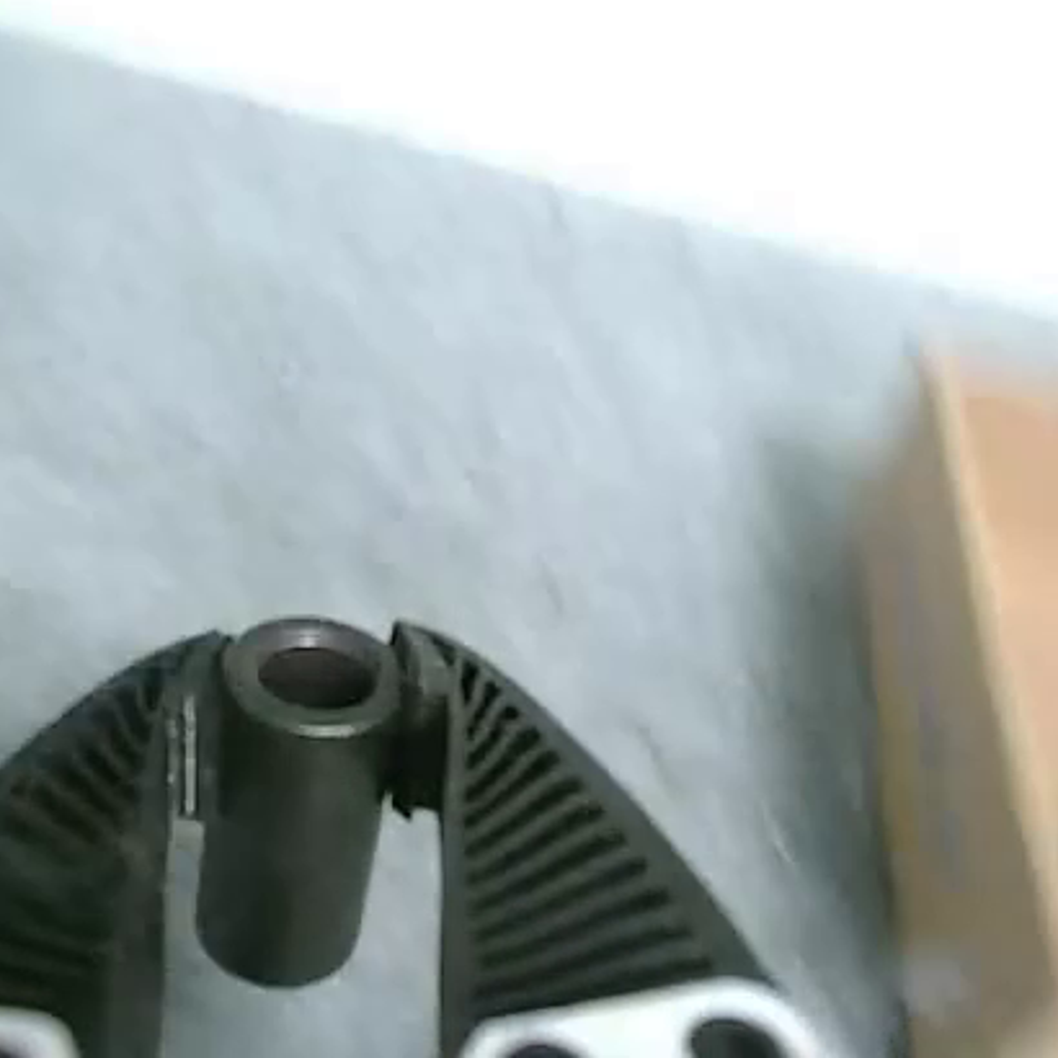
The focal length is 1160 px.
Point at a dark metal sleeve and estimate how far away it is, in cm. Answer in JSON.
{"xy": [303, 685], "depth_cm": 12.4}
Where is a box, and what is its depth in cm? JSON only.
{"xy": [1020, 501], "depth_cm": 28.3}
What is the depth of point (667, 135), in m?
0.410
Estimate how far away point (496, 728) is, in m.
0.109
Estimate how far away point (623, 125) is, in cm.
41.2
